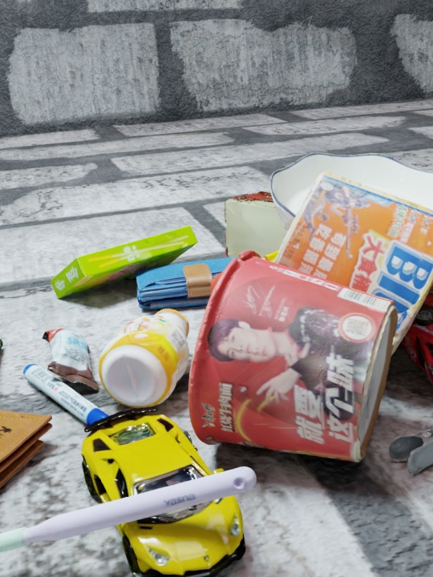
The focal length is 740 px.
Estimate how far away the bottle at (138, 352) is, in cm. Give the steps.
Endpoints: (144, 315), (144, 407)
Physical span: about 7.6 cm
Apparent span = 407 - 315 = 92 px
Distance = focal length * physical span / apparent span = 740 * 7.6 / 92 = 61.1 cm
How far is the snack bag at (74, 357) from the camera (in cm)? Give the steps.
Endpoints: (63, 328), (79, 392)
Physical span: about 5.8 cm
Apparent span = sqrt((79 - 63)^2 + (392 - 328)^2) = 66 px
Distance = focal length * physical span / apparent span = 740 * 5.8 / 66 = 65.0 cm
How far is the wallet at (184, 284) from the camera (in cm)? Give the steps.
Endpoints: (136, 279), (225, 268)
Physical span: about 10.0 cm
Apparent span = sqrt((225 - 136)^2 + (279 - 268)^2) = 90 px
Distance = focal length * physical span / apparent span = 740 * 10.0 / 90 = 82.2 cm
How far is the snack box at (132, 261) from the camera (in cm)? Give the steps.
Endpoints: (51, 284), (195, 237)
Physical span: about 17.7 cm
Apparent span = sqrt((195 - 51)^2 + (284 - 237)^2) = 151 px
Distance = focal length * physical span / apparent span = 740 * 17.7 / 151 = 86.7 cm
